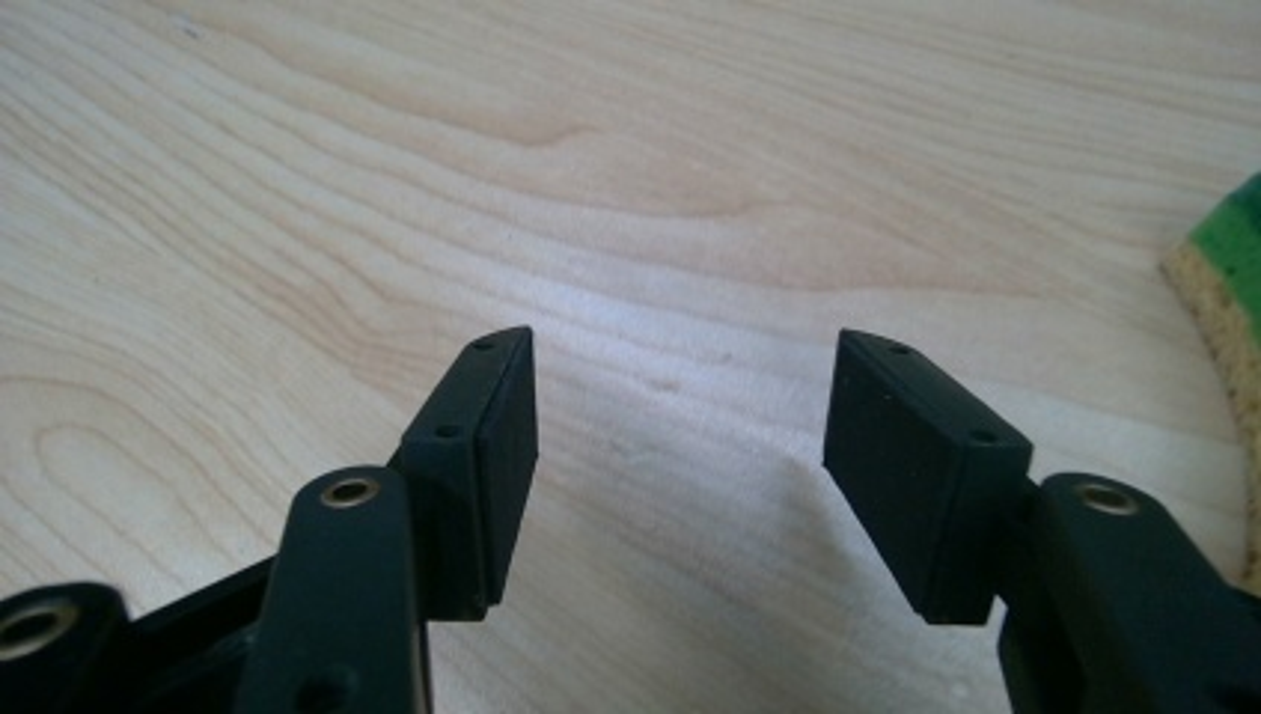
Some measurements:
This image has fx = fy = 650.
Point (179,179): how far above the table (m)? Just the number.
0.000
